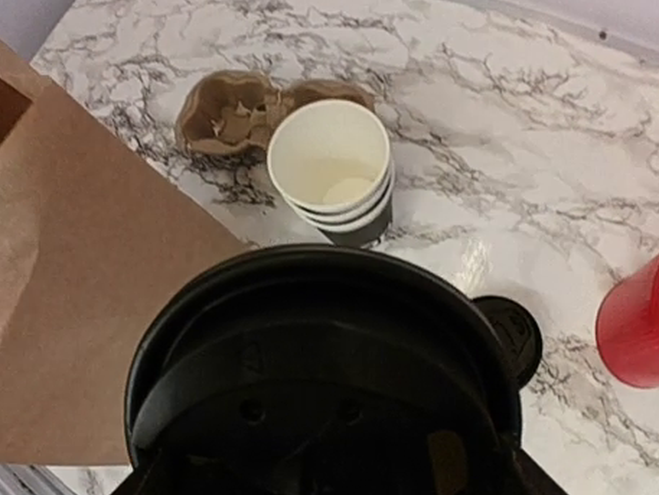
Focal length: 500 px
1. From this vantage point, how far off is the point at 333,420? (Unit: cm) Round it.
Approximately 8 centimeters.
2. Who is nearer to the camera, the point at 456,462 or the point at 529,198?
That would be the point at 456,462.
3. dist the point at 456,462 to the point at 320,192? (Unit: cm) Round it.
37 centimeters
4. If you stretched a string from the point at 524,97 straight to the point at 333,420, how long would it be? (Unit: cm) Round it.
49 centimeters or so.
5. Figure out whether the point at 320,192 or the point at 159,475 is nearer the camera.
The point at 159,475, by the look of it.
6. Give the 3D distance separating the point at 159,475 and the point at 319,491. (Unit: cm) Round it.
It comes to 3 centimeters.
